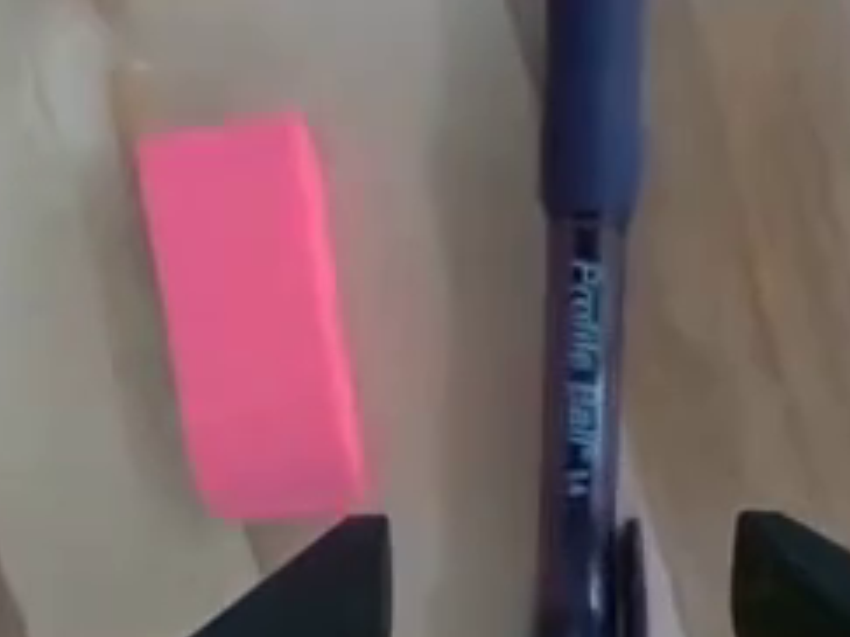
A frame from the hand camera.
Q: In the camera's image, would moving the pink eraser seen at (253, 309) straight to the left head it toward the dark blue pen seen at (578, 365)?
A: no
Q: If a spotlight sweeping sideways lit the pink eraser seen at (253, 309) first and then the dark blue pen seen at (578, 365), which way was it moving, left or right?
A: right
